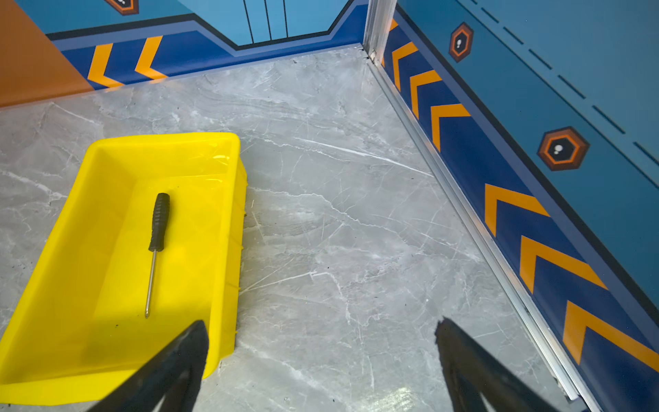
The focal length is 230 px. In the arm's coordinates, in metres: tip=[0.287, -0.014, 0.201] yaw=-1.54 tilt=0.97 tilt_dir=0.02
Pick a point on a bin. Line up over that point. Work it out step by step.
Bin: pixel (89, 249)
Spot straight below the gripper: (322, 337)
Error right in the image ≈ -0.261 m
Error up in the image ≈ 0.077 m
Image right, in the arm's axes = (cos(yaw), sin(yaw)) = (cos(-1.54), sin(-1.54)) = (0.031, -1.000)
Image up, in the arm's axes = (-sin(yaw), cos(yaw)) = (1.000, 0.031)
Move = error right × image right + error up × image up = -0.261 × (0.031, -1.000) + 0.077 × (1.000, 0.031) = (0.069, 0.263) m
New position = tip + move = (0.287, -0.014) + (0.069, 0.263) = (0.356, 0.249) m
Distance to move = √(0.069² + 0.263²) = 0.272 m
Lined up already (within 0.02 m)? 0.272 ≥ 0.02, so no
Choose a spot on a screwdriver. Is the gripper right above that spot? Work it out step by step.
Screwdriver: pixel (158, 224)
Spot straight below the gripper: (322, 337)
Error right in the image ≈ -0.209 m
Error up in the image ≈ 0.114 m
Image right, in the arm's axes = (cos(yaw), sin(yaw)) = (cos(-1.54), sin(-1.54)) = (0.031, -1.000)
Image up, in the arm's axes = (-sin(yaw), cos(yaw)) = (1.000, 0.031)
Move = error right × image right + error up × image up = -0.209 × (0.031, -1.000) + 0.114 × (1.000, 0.031) = (0.108, 0.213) m
New position = tip + move = (0.287, -0.014) + (0.108, 0.213) = (0.395, 0.199) m
Distance to move = √(0.108² + 0.213²) = 0.239 m
Lined up (within 0.02 m)? 0.239 ≥ 0.02, so no
